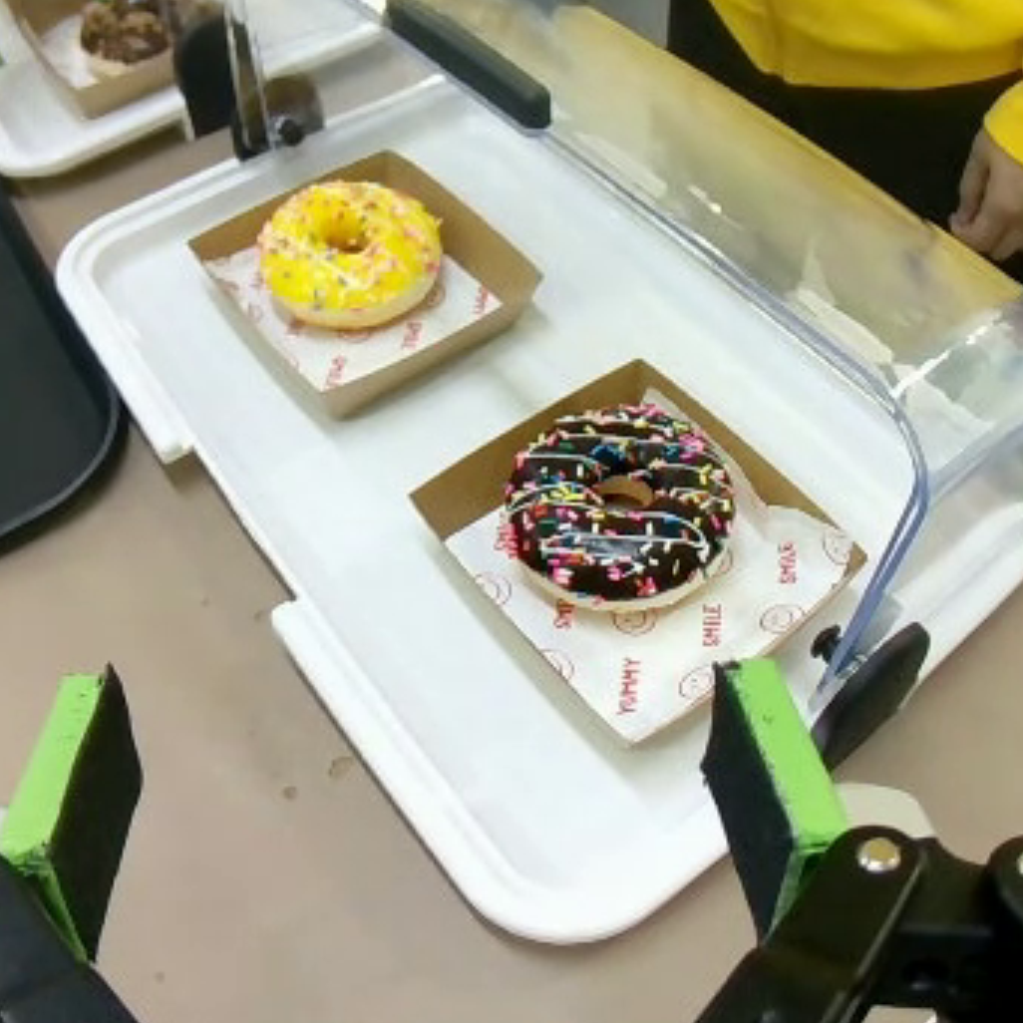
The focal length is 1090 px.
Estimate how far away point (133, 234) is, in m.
0.594
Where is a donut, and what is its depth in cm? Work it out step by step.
Location: (617, 504)
Edges: (504, 507), (734, 507)
Apparent span = 734 − 504 = 230 px
Actual span ≈ 9.5 cm
Depth = focal length × actual span ÷ apparent span = 1090 × 9.5 ÷ 230 = 45.0 cm
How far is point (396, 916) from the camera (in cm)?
35.9
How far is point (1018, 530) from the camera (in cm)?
43.4
